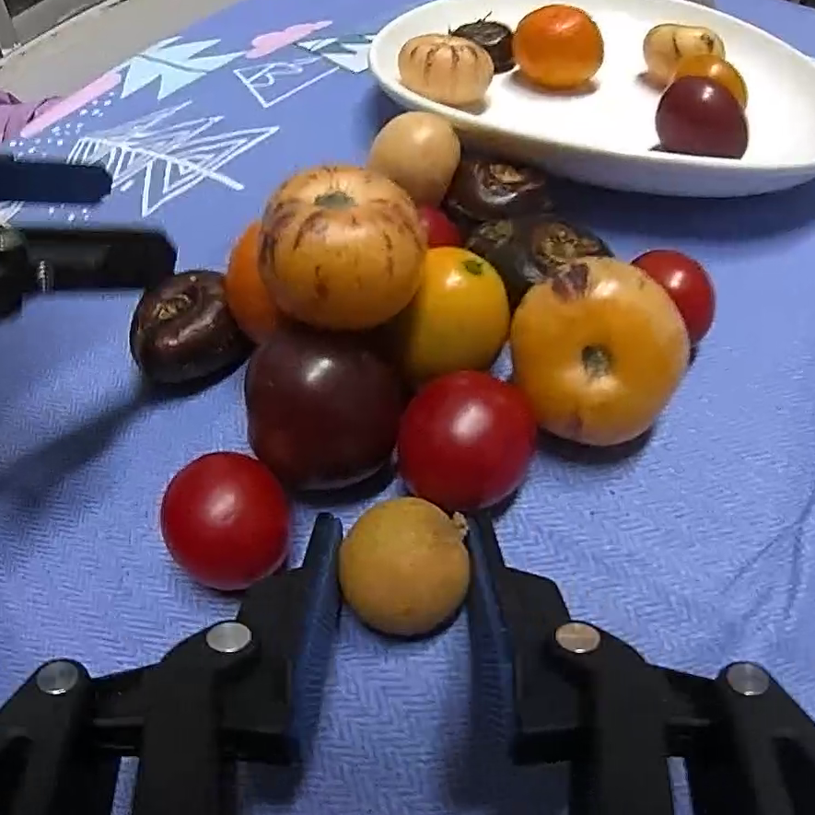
Calling sorted(objects, key=lambda o: o.y) on pixel coordinates with y pointing down, which is last, the small tan-yellow fruit near (x=405, y=566) or the dark purple fruit near (x=324, y=405)?

the small tan-yellow fruit

Suppose the image is rotated so its left edge becomes the top edge. Would the small tan-yellow fruit near (x=405, y=566) be below or above the dark brown fruit near (x=189, y=327)?

below

Suppose a leash fixed at the camera lets a toy go as far as the striped orange-tan fruit near (x=343, y=247) at most. Could the toy get to the dark brown fruit near (x=189, y=327)?

no

After rotating the image 360 degrees, does the dark brown fruit near (x=189, y=327) appear to the left of the small tan-yellow fruit near (x=405, y=566)?

yes

